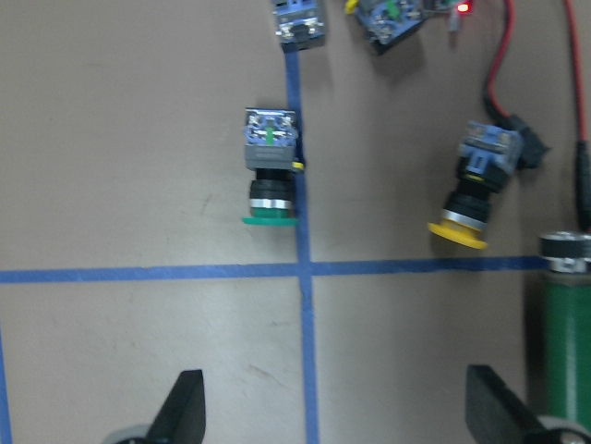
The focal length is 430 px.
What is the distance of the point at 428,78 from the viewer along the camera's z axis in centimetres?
30.2

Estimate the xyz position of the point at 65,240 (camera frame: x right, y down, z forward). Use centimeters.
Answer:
(-17.5, 1.3, 32.2)

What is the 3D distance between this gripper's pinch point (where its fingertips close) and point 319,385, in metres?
0.175

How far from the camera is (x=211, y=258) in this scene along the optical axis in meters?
0.319

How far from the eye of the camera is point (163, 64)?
30.9cm

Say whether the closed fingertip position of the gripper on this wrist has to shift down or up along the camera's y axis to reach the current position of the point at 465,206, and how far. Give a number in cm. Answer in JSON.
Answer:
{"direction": "up", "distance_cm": 6.8}

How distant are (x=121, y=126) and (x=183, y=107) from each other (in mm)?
48

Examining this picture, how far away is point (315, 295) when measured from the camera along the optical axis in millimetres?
318

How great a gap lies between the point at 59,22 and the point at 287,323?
0.275 meters

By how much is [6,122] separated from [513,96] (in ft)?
1.208

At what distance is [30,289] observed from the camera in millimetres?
326

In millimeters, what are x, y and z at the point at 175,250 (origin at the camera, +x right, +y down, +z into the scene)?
(-91, 20, 319)

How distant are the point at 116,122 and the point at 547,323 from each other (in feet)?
1.033

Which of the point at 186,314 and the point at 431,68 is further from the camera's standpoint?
the point at 186,314

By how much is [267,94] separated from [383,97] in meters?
0.083

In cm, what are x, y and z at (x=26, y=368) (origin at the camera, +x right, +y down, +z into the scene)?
(-21.1, 11.2, 33.1)

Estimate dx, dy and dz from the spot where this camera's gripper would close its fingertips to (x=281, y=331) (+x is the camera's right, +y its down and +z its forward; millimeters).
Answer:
(-25, 23, 161)

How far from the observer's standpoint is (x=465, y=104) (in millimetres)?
302

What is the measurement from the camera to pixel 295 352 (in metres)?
0.322

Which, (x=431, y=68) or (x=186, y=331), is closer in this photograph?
(x=431, y=68)

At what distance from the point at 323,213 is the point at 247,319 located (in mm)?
98

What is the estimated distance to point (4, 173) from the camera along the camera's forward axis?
0.319m

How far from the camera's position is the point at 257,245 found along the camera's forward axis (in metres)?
0.317

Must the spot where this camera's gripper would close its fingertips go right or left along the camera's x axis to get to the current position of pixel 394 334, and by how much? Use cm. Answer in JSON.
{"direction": "right", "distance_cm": 5.9}
